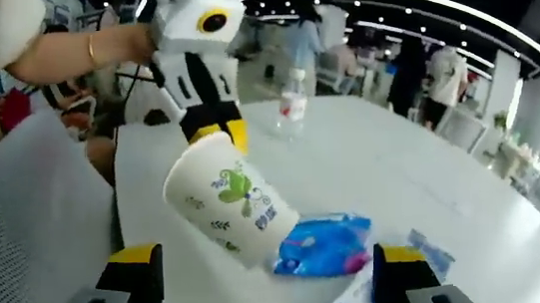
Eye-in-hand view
Were the cup swapped with the blue tissue pack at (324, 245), would the cup move toward the left side of the frame? Answer in JSON.
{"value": "no"}

With x counting up from the image's left edge, would assigning the cup's x to the blue tissue pack by mistake give an x that is too small or too large? Answer in JSON.
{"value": "too small"}

Which has less clearance from the photo's top edge, the blue tissue pack or the cup? Answer in JSON.
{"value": "the cup"}

